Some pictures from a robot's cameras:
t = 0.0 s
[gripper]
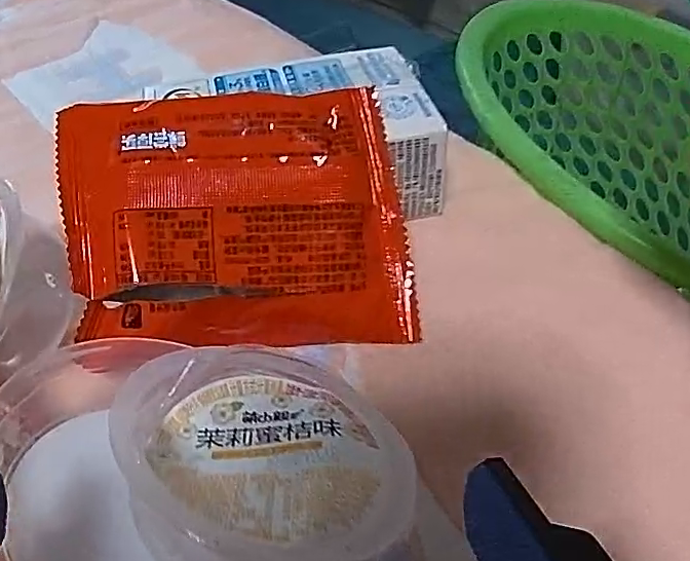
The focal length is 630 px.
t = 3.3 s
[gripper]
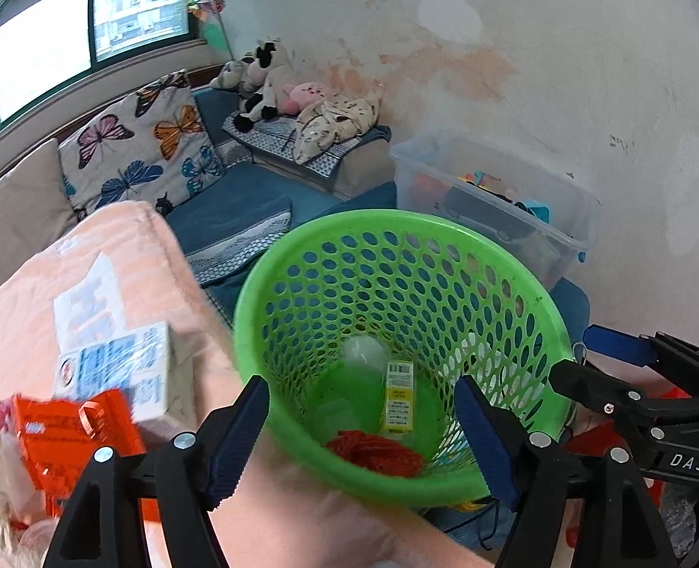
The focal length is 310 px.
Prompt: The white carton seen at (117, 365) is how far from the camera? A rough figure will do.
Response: 139 mm

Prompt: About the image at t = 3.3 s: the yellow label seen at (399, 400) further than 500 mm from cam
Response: no

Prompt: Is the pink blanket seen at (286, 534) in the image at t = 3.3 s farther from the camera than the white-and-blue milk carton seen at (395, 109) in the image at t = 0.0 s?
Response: no

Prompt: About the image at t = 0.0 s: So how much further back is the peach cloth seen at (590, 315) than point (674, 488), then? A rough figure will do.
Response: 44 mm

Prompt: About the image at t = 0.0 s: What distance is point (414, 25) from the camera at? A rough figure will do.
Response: 1024 mm

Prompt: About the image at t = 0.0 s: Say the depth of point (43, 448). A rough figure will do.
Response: 137 mm

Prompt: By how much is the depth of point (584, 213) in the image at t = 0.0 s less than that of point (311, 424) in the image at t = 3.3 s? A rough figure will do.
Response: 134 mm

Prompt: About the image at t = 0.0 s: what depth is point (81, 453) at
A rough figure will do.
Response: 138 mm

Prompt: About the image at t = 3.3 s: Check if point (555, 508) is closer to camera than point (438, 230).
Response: yes

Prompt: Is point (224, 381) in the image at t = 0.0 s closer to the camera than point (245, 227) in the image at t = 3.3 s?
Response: yes

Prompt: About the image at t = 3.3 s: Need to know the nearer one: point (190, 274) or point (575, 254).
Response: point (190, 274)

